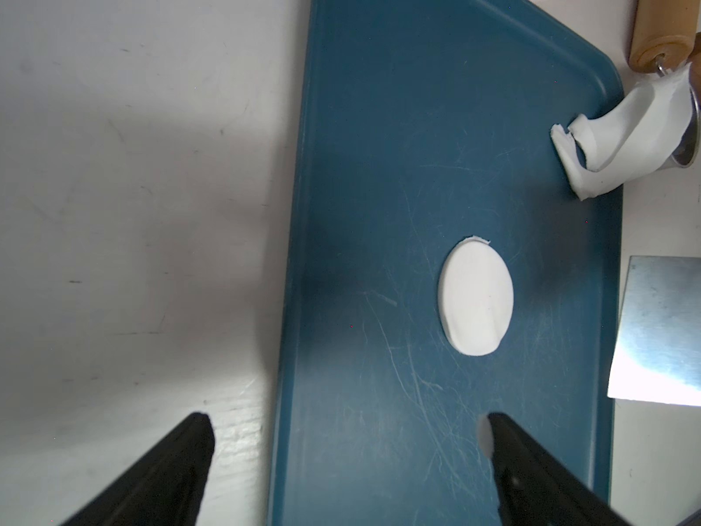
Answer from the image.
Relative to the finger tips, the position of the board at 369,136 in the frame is higher.
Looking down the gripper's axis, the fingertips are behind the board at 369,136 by 101 millimetres.
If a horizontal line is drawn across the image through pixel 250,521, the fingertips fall above it.
